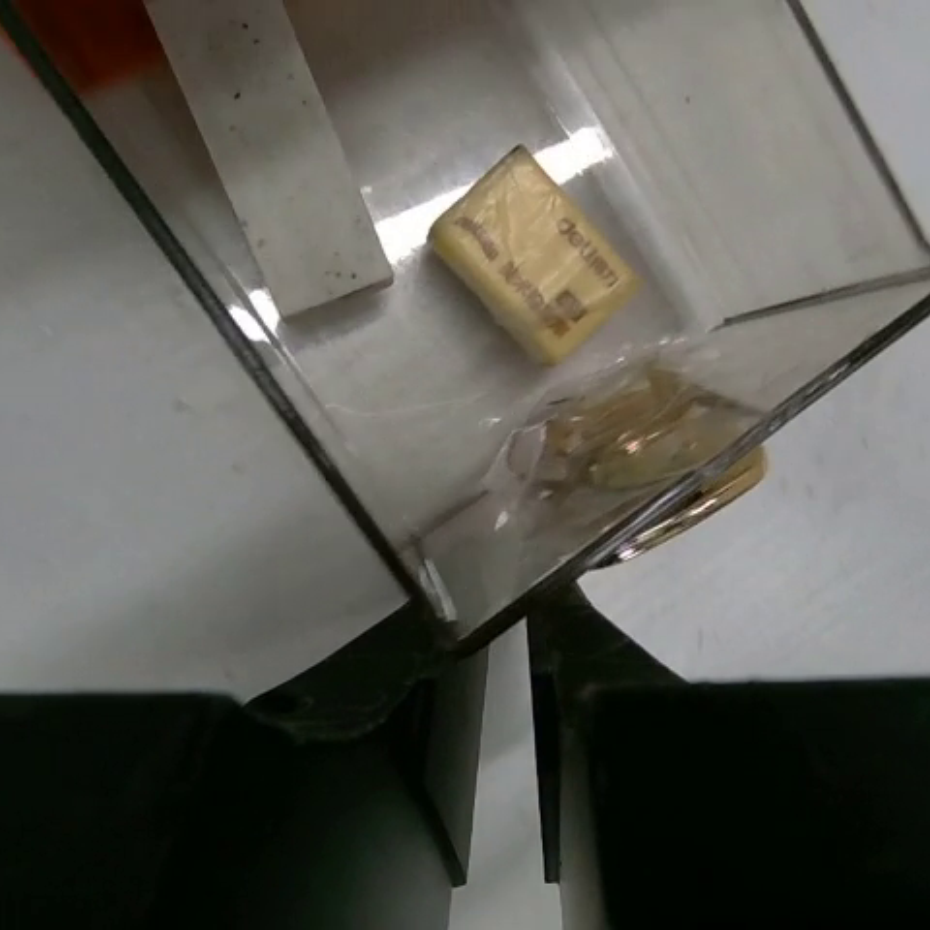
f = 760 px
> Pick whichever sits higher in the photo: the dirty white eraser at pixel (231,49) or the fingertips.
The dirty white eraser at pixel (231,49).
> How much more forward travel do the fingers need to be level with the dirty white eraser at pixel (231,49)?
About 4.8 cm.
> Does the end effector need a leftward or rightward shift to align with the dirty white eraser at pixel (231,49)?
Left.
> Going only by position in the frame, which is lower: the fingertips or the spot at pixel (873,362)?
The fingertips.
